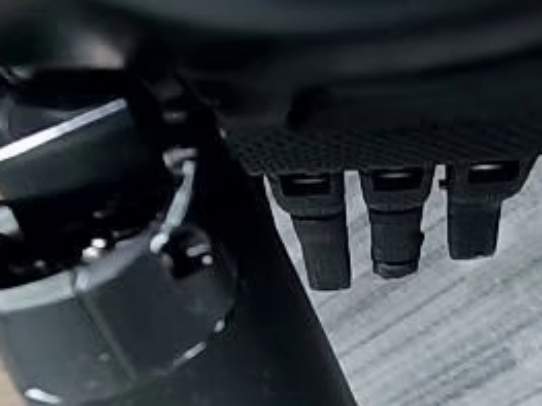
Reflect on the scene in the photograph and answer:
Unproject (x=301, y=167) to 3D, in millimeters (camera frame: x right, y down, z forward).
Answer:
(4, -4, 74)

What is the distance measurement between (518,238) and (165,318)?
1.826 ft

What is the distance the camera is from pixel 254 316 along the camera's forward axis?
0.210 feet

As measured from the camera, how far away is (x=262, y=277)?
0.218ft

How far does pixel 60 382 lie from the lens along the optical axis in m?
0.06

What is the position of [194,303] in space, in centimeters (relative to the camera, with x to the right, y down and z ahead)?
(-0.7, 1.0, 6.0)

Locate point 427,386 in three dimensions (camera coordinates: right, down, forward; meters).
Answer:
(0.155, 0.180, 0.589)

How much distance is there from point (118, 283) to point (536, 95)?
0.142 feet

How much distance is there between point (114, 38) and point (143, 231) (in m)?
0.02

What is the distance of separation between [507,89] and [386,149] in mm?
15

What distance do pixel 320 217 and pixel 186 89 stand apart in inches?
3.23

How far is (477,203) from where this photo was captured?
129mm

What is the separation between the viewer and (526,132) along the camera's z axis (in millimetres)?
70

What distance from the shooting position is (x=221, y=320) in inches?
2.41

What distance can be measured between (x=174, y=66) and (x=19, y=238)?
0.078 feet

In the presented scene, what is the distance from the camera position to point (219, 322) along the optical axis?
0.06 meters

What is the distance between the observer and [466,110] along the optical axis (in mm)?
64

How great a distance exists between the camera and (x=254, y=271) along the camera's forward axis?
2.57 inches
